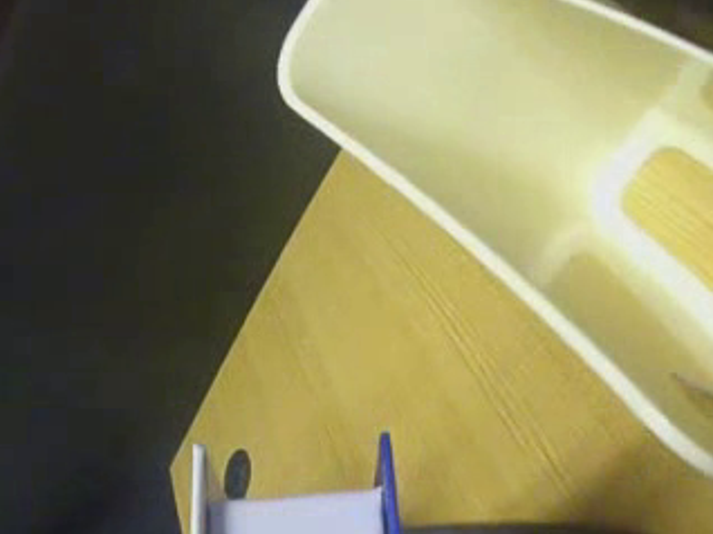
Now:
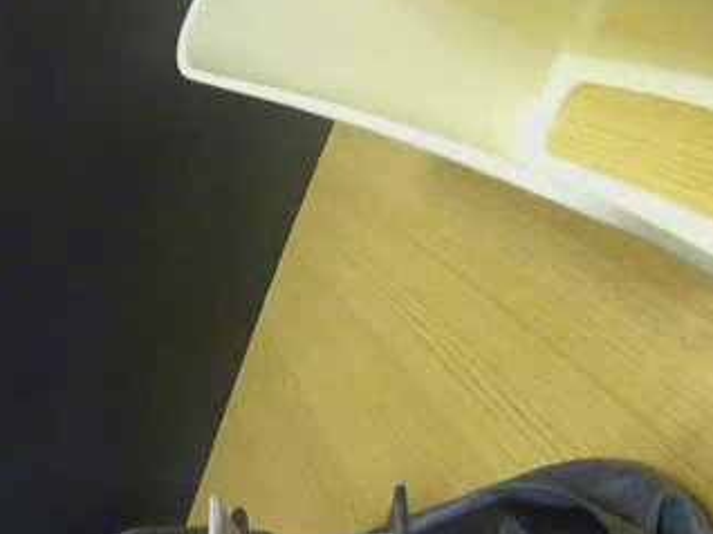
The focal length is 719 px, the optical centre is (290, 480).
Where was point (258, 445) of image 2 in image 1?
[265, 389]
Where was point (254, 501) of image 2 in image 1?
[255, 444]
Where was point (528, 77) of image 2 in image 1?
[615, 127]
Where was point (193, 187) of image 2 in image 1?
[232, 139]
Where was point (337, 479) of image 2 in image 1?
[347, 456]
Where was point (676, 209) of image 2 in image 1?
out of view
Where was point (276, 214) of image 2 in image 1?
[311, 170]
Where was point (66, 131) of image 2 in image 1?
[108, 76]
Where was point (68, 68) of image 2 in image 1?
[118, 11]
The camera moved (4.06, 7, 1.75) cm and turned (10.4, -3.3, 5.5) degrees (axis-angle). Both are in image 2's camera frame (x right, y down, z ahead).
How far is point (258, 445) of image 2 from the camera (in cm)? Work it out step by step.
Match in image 1: (265, 389)
Lens distortion: too large to triangulate
Depth ≈ 64.3 cm
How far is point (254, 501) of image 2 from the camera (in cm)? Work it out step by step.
Match in image 1: (255, 444)
Lens distortion: small
Without the rotation = (255, 444) rotated by (-10.4, 3.3, -5.5) degrees = (299, 576)
Shift in y = 576 - 501 = 75 px
Pixels from centre = 576 - 480 = 96 px
Depth = (focal length · move down - pixels from centre · move ahead) / shift = (719 · 7 - 96 · 1.75) / 75 = (5033 - 168) / 75 = 4865 / 75 = 64.9 cm
